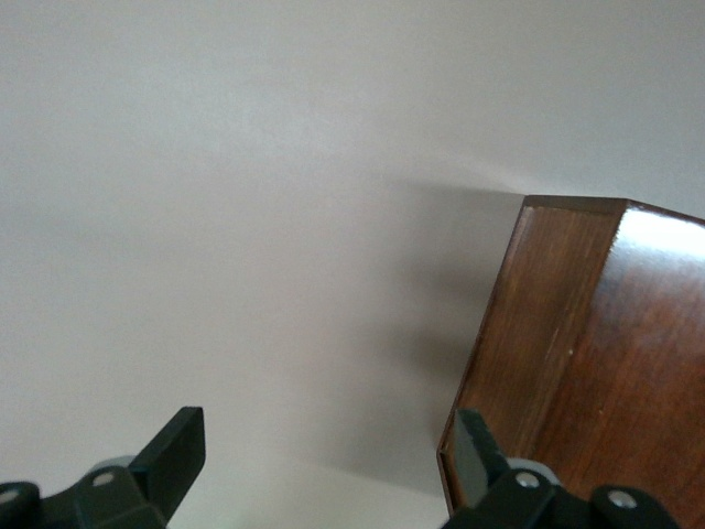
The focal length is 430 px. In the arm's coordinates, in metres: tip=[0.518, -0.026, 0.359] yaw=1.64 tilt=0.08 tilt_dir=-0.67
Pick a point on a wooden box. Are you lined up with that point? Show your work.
Wooden box: at (595, 353)
Where the gripper would land: (363, 277)
Offset right in the picture: about 0.176 m
Offset up in the picture: about -0.021 m
Picture right, in the arm's axes = (cos(yaw), sin(yaw)) = (cos(1.64), sin(1.64)) = (-0.069, 0.998)
Picture up, in the arm's axes = (-sin(yaw), cos(yaw)) = (-0.998, -0.069)
Move = offset right * picture right + offset up * picture up = 0.176 * (-0.069, 0.998) + (-0.021) * (-0.998, -0.069) = (0.009, 0.177) m
Target = tip + move = (0.518, -0.026) + (0.009, 0.177) = (0.527, 0.151) m
Length of the move = sqrt(0.009^2 + 0.177^2) = 0.177 m
Lined up (within 0.02 m)? 0.177 >= 0.02, so no
